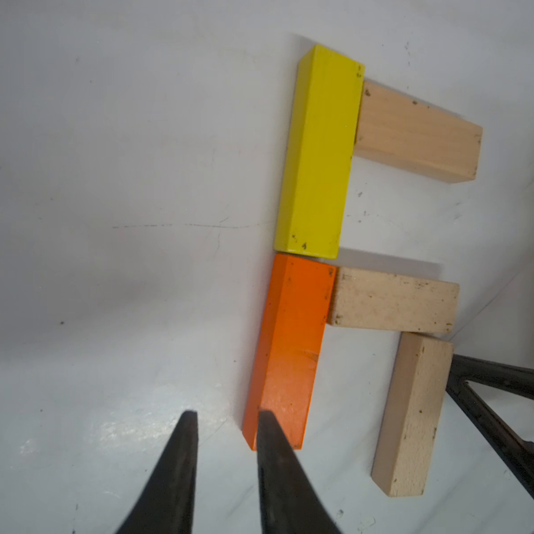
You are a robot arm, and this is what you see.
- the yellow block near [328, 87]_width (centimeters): 3.1
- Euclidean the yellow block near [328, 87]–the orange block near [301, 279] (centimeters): 8.3
